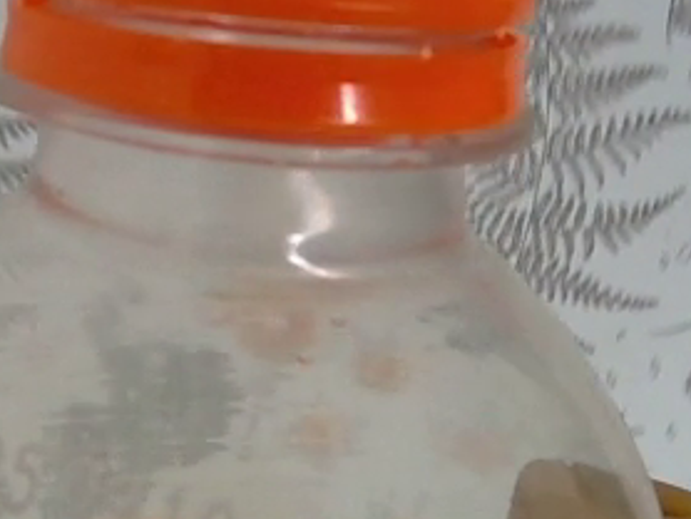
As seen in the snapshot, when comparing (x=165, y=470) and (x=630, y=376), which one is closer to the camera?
(x=165, y=470)

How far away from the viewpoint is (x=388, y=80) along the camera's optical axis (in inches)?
2.71

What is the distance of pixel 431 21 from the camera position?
0.221 feet

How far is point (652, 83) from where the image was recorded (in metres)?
0.384

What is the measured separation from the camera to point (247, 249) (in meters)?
0.074

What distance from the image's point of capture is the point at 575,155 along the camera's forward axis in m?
0.377

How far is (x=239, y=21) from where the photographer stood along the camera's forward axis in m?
0.065

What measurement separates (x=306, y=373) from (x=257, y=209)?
12mm

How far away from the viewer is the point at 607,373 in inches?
14.07

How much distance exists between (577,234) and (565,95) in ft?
0.179

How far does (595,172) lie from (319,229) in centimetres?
31.6

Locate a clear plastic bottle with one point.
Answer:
(244, 381)

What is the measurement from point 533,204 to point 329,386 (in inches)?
12.18

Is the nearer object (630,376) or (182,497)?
(182,497)

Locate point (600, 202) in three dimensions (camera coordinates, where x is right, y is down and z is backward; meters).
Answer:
(0.091, -0.022, -0.372)

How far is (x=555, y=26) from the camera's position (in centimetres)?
39.0

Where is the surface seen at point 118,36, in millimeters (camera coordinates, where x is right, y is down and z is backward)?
(-16, -16, -68)
